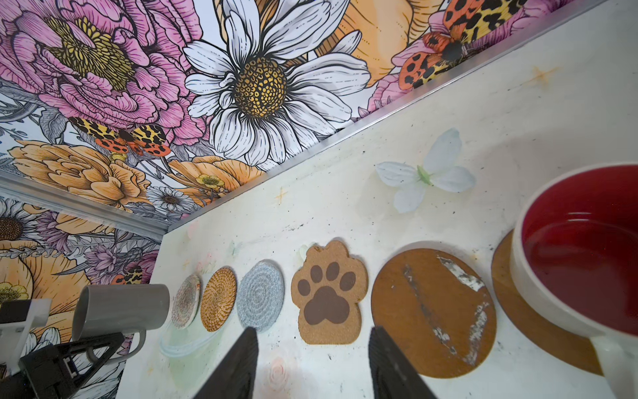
1. distance from fingertips to the red-lined mug at (575, 241)? (Unit: centimetres)
Distance from the claw tips to the red-lined mug at (575, 241) is estimated at 22.1 centimetres.
2. How far in front of the tool tip does the grey mug at (129, 308) sit along the tool axis, ignoring sideways offset? (Unit: centimetres)
Moving straight along its axis, the tool tip reaches the level of the grey mug at (129, 308) after 17.6 centimetres.
3. Estimate how far the grey mug at (129, 308) sits to the left or right of the gripper tips. (Unit: centimetres)
Relative to the jaws, the side-to-side position of the grey mug at (129, 308) is 26.8 centimetres left.
